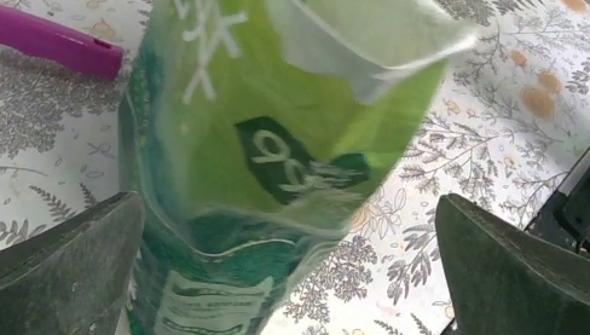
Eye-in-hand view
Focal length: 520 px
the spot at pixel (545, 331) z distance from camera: 88 millimetres
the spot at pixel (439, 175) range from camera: 421 millimetres
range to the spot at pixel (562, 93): 528 millimetres
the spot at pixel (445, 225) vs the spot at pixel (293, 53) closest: The spot at pixel (293, 53)
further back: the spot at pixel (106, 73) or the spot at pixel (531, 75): The spot at pixel (531, 75)
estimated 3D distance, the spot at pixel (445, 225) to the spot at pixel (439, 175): 287 millimetres
